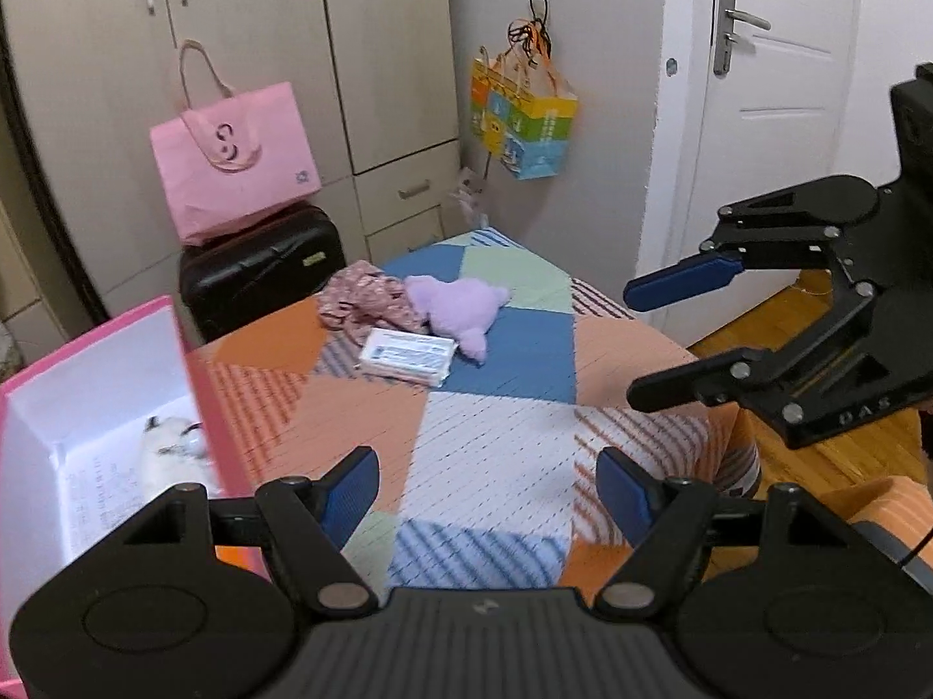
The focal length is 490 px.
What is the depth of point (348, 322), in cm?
46.1
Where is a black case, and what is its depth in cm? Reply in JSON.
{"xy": [236, 279], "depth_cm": 86.2}
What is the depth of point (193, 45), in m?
0.722
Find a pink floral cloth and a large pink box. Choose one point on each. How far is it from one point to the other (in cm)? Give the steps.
Pink floral cloth: pixel (359, 300), depth ≈ 42.2 cm
Large pink box: pixel (84, 452), depth ≈ 34.8 cm
Difference in the image plane ≈ 31.5 cm
Depth difference = 42.2 − 34.8 = 7.4 cm
Distance = √(difference in the image plane² + depth difference²) = √(31.5² + 7.4²) = 32.4 cm
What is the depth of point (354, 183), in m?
1.175
